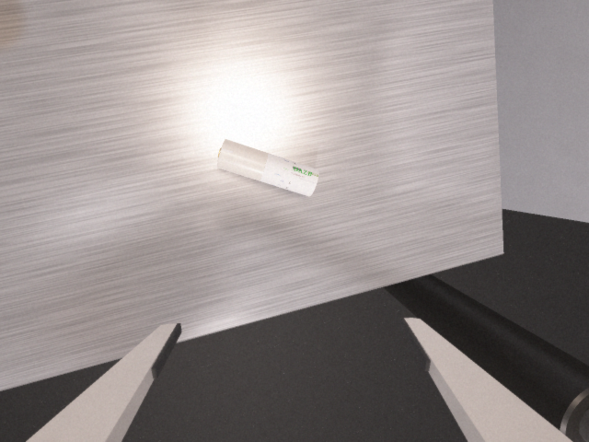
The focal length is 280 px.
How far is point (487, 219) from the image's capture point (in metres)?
0.257

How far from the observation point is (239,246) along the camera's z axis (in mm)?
224

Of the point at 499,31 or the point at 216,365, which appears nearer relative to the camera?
the point at 499,31

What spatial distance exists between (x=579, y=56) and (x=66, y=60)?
462 mm

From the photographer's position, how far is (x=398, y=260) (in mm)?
249

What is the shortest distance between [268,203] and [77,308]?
0.162 m

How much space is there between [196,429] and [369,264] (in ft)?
4.044

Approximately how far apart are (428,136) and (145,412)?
4.290 ft

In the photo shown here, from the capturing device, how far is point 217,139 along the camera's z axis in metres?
0.207

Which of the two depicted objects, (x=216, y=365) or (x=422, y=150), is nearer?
(x=422, y=150)

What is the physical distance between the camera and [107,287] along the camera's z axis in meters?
0.213

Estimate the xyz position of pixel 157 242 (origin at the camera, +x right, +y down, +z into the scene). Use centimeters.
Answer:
(-10.2, 1.6, 21.3)

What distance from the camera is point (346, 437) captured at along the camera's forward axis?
4.028 ft

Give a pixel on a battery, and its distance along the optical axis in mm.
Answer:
(267,168), 196 mm

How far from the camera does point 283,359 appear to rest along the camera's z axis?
1.109 meters

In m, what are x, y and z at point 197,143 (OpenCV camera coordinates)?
(-0.070, -0.056, 0.205)

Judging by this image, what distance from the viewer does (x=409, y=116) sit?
227 millimetres

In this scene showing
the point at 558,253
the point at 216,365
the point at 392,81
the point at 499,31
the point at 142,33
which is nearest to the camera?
the point at 142,33
